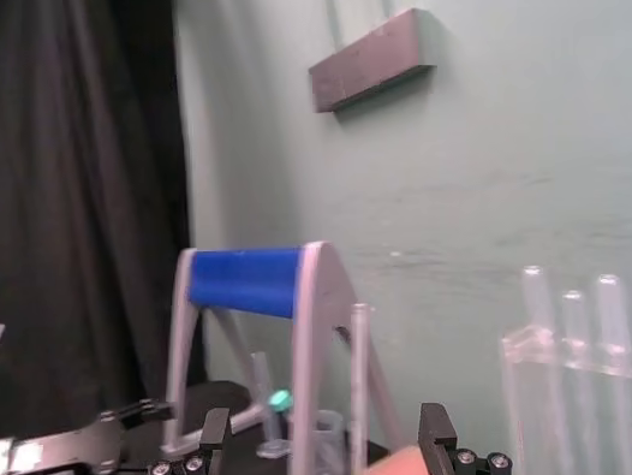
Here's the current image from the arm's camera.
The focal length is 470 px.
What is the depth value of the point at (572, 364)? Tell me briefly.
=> Roughly 12.6 inches.
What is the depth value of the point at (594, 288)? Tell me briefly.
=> Roughly 24.2 inches.
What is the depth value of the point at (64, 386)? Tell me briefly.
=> Roughly 44.3 inches.
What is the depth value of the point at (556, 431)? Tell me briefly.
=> Roughly 14.3 inches.
